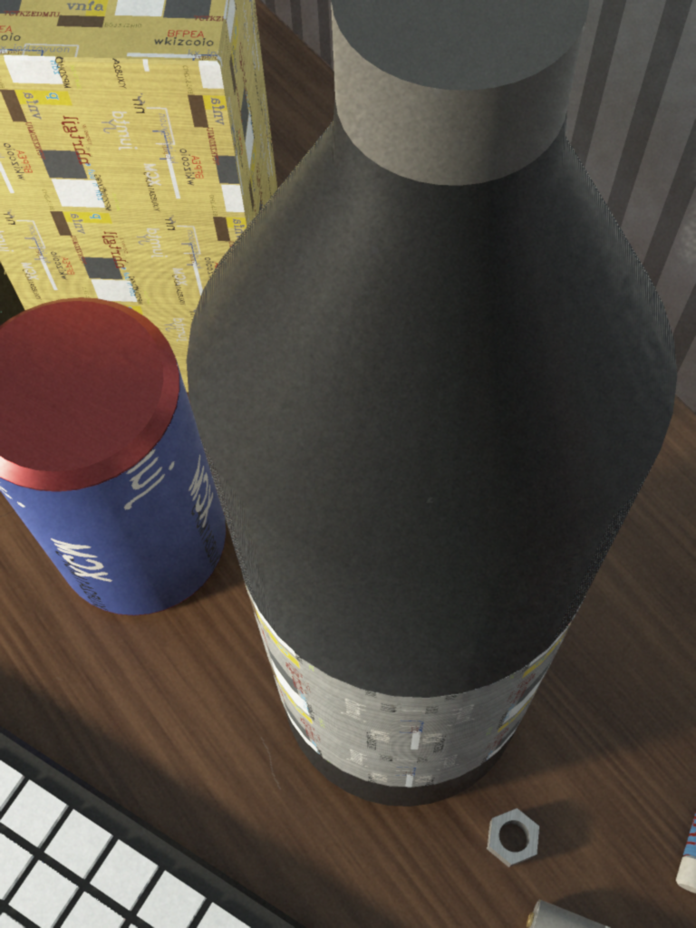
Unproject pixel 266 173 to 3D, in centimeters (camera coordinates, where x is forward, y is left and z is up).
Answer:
(40.6, 3.0, 10.6)

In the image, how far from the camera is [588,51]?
49.8 centimetres

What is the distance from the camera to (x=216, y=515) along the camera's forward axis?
407mm

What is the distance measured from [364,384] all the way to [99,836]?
26.5 centimetres

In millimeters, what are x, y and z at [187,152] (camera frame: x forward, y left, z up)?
(331, 48, 93)

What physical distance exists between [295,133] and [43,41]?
0.764 feet

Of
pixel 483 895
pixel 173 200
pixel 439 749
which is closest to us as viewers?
pixel 439 749

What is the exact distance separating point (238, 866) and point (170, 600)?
98 mm

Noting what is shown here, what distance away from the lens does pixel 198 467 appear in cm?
36.6

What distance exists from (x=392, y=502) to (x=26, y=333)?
0.650ft

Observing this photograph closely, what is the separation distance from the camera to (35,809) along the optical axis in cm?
37.6

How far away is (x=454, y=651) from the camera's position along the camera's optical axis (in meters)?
0.219

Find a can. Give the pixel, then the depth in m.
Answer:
(106, 455), 0.316 m

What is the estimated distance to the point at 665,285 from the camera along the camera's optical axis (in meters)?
0.553

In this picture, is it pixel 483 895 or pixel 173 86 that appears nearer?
pixel 173 86

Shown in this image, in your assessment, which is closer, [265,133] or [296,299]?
[296,299]

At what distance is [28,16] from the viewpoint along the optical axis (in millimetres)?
308

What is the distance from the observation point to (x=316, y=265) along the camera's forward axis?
15.7cm
